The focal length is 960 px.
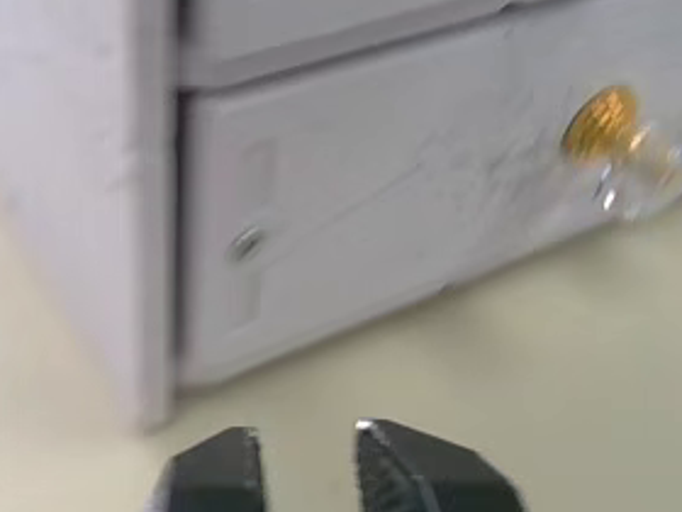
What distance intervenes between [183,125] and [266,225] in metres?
0.023

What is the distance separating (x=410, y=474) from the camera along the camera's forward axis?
0.080m

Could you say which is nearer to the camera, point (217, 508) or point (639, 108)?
point (217, 508)

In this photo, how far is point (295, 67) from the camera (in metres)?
0.122

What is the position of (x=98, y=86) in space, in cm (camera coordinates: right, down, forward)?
(-3.0, -2.1, 11.9)

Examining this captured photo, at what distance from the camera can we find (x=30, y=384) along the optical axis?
16.2cm

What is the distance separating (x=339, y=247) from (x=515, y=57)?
3.7 centimetres

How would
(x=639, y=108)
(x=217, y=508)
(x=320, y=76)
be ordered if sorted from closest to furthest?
(x=217, y=508)
(x=320, y=76)
(x=639, y=108)

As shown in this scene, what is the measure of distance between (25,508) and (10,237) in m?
0.062

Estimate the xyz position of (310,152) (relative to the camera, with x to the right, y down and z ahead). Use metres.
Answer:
(-0.004, -0.014, 0.133)

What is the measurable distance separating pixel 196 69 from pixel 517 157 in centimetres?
6.6

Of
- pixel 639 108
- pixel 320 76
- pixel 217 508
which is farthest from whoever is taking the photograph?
pixel 639 108

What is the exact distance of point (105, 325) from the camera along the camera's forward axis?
15.0 centimetres

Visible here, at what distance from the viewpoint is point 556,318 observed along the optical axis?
187 millimetres

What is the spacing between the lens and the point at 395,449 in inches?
3.40

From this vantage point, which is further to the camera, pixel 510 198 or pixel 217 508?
pixel 510 198

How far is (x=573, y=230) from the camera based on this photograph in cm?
18.6

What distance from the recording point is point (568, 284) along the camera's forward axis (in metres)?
0.195

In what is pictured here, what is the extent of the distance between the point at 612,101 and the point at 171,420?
90mm

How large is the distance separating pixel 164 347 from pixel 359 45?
0.172ft

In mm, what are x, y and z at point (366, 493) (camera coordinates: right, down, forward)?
(2, 23, 93)

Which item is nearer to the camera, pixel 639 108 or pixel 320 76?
pixel 320 76

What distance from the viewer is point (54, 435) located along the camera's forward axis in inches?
6.07
